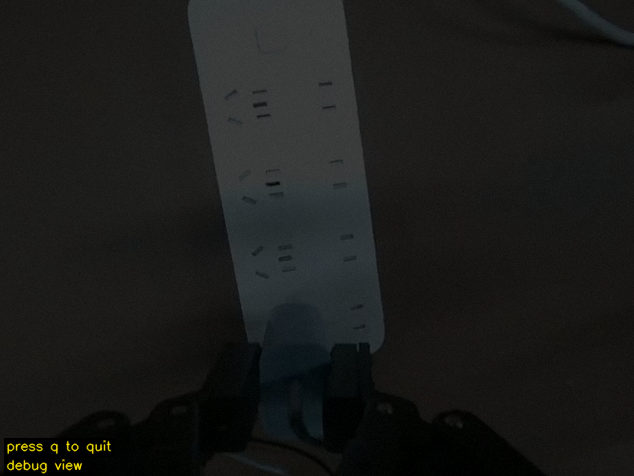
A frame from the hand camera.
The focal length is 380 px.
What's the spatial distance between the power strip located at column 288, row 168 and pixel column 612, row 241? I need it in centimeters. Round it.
~23 centimetres
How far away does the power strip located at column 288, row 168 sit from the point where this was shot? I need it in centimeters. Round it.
~21 centimetres
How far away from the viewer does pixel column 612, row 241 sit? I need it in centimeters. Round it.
~27 centimetres
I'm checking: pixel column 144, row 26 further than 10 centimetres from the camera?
yes
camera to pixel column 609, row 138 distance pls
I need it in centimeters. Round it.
~25 centimetres
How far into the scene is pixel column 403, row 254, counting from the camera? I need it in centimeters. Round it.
~25 centimetres
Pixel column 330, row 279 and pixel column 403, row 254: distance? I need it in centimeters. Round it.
~6 centimetres
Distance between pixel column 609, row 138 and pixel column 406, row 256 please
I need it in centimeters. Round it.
~16 centimetres
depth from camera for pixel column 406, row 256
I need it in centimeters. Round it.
~25 centimetres
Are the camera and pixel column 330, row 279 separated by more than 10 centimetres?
yes
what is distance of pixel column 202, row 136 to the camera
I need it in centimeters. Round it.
~22 centimetres
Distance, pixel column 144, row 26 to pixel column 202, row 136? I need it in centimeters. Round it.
~6 centimetres
